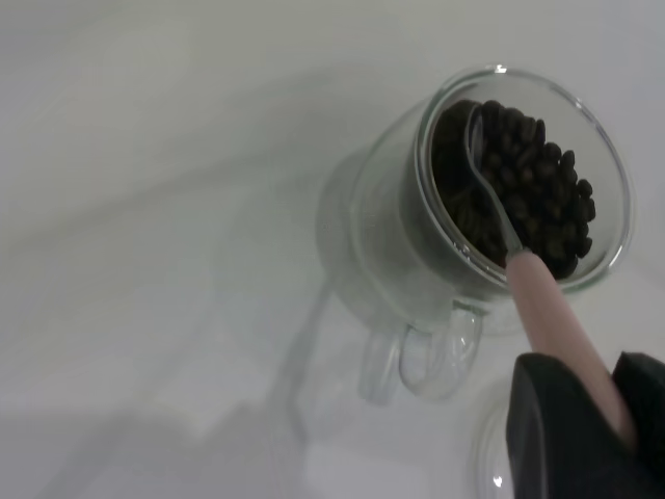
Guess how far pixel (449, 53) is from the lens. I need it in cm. 33.5 cm
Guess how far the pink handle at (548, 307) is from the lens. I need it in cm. 12.5 cm
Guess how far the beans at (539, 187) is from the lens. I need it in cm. 24.2 cm
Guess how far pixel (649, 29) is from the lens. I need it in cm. 39.3 cm
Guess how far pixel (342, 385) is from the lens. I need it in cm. 26.5 cm
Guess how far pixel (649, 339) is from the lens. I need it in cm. 32.1 cm
